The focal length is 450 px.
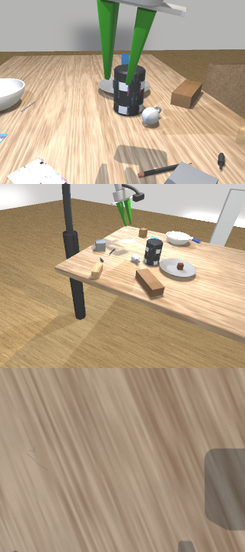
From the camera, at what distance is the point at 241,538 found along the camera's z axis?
0.26m

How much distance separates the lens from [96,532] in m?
0.28

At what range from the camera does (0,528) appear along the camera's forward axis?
29.6cm

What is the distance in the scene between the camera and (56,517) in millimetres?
286

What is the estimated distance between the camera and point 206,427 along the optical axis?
10.09 inches

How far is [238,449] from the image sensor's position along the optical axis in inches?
10.00

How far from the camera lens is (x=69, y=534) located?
0.29m

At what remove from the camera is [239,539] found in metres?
0.26

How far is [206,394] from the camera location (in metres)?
0.25
